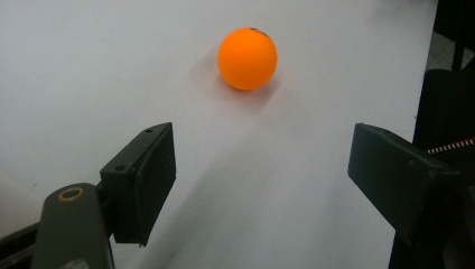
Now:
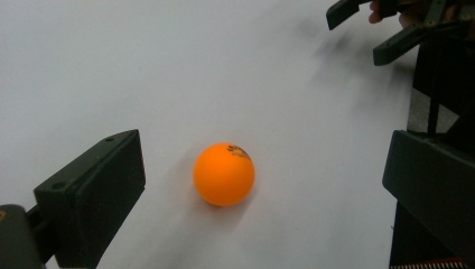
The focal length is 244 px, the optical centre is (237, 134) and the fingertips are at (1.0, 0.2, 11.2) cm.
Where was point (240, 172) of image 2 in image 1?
[263, 51]
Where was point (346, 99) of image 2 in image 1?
[365, 9]
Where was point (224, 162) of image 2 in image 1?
[247, 42]
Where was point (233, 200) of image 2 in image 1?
[259, 82]
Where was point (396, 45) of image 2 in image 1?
out of view
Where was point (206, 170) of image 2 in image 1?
[231, 54]
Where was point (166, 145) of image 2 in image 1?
[189, 47]
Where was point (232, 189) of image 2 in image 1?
[257, 71]
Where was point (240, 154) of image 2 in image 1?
[262, 33]
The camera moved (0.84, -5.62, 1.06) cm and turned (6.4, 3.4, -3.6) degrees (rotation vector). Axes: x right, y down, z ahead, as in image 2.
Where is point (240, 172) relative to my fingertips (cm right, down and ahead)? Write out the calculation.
Match in image 1: (263, 51)
Lens distortion: small
With the camera's turn undone = (263, 51) rotated by (-6.4, -3.4, 3.6) degrees = (252, 82)
Parallax in y = 82 - 172 = -90 px
Pixels from centre = 82 - 134 = -52 px
Depth = (focal length * move down - pixels from centre * move ahead) / parallax = (244 * (-5.62) - (-52) * 1.06) / (-90) = (-1371.28 - (-55.12)) / (-90) = -1316.16 / (-90) = 14.6 cm
Right of the camera = (x - centre x) * depth / focal length = (240 - 237) * 14.6 / 244 = 0.2 cm
Down from the camera = (y - centre y) * depth / focal length = (172 - 134) * 14.6 / 244 = 2.3 cm
From the fingertips = (right, down, depth) - fingertips = (0.2, 2.3, 14.6) - (1.0, 0.2, 11.2) = (-0.8, 2.1, 3.4) cm
Would the fingertips close on that exact spot? no
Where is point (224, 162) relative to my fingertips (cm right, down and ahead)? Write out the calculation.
Match in image 1: (247, 42)
Lens distortion: small
With the camera's turn undone = (247, 42) rotated by (-6.4, -3.4, 3.6) degrees = (237, 72)
Parallax in y = 72 - 162 = -90 px
Pixels from centre = 72 - 134 = -62 px
Depth = (focal length * move down - pixels from centre * move ahead) / parallax = (244 * (-5.62) - (-62) * 1.06) / (-90) = (-1371.28 - (-65.72)) / (-90) = -1305.56 / (-90) = 14.5 cm
Right of the camera = (x - centre x) * depth / focal length = (224 - 237) * 14.5 / 244 = -0.8 cm
Down from the camera = (y - centre y) * depth / focal length = (162 - 134) * 14.5 / 244 = 1.7 cm
From the fingertips = (right, down, depth) - fingertips = (-0.8, 1.7, 14.5) - (1.0, 0.2, 11.2) = (-1.8, 1.5, 3.3) cm
Would the fingertips close on that exact spot? no
